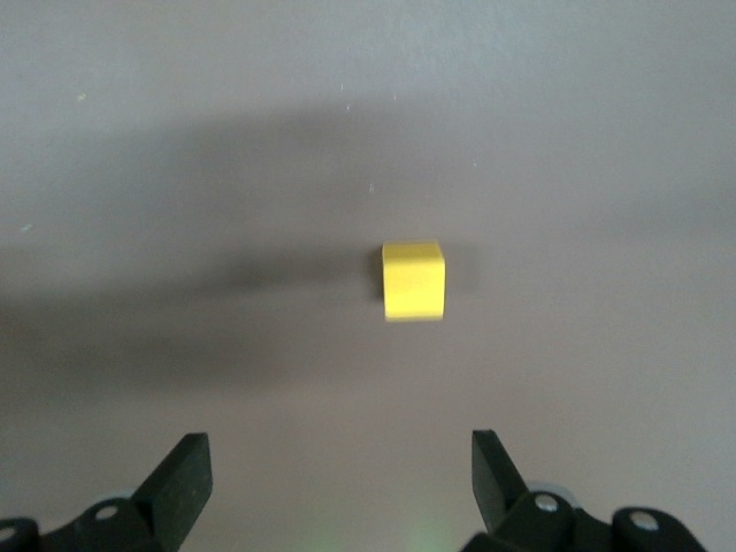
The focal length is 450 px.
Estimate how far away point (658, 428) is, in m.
0.49
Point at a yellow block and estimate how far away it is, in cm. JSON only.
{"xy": [412, 263], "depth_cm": 36.7}
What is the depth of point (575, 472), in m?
0.52
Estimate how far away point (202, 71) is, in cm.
35.0
